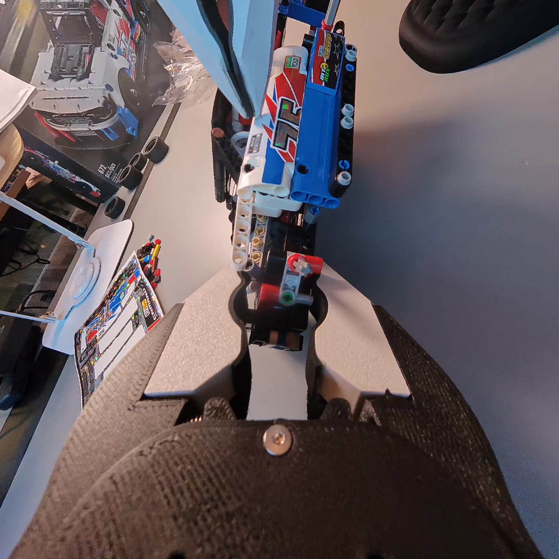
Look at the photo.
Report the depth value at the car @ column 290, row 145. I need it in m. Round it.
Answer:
I'd say 0.11 metres.
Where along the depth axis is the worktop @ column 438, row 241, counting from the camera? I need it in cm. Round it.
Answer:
I'd estimate 15 centimetres.
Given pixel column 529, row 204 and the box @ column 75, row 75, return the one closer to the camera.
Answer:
Closer: pixel column 529, row 204
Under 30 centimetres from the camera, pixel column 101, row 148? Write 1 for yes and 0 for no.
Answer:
0
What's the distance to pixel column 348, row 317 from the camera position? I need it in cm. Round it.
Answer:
The depth is 9 centimetres.
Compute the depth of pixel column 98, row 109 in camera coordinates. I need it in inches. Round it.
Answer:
It's about 17 inches away.
